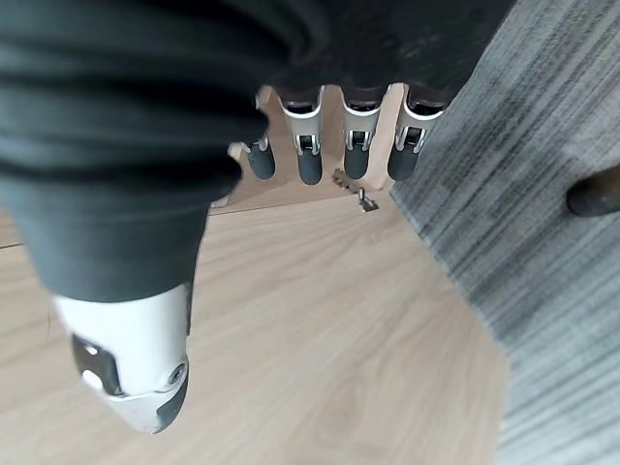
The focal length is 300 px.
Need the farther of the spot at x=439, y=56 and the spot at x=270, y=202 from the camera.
The spot at x=270, y=202.
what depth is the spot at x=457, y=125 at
562 mm.
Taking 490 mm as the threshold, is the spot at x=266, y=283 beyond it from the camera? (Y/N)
N.
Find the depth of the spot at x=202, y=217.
61 mm.
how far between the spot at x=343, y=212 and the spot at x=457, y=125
306 mm.
